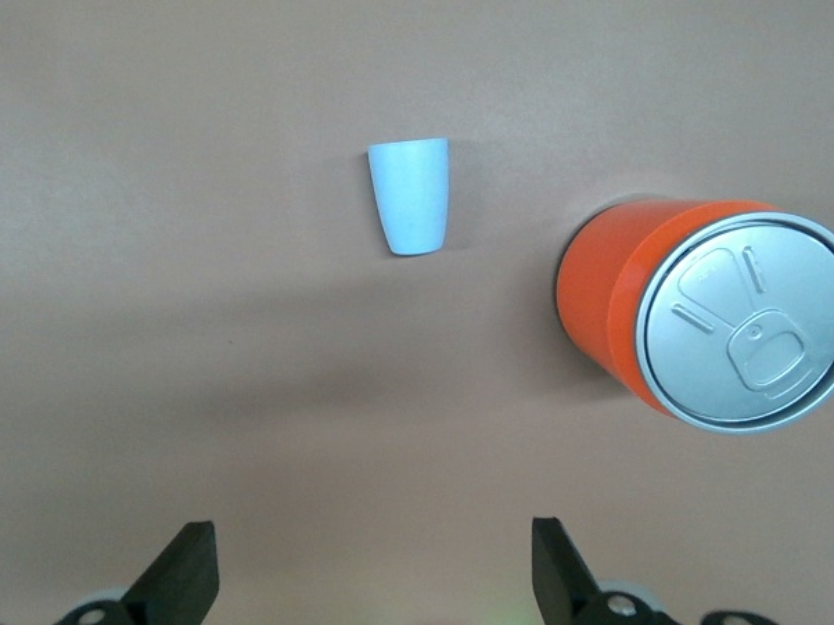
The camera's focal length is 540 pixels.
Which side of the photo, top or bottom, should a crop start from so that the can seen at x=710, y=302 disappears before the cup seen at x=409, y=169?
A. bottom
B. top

A. bottom

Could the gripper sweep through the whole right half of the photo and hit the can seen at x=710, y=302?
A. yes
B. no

A. yes

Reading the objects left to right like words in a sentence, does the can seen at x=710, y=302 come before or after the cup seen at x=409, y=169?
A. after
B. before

A. after

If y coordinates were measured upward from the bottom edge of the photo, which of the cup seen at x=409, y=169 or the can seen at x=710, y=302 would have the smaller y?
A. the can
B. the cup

A. the can

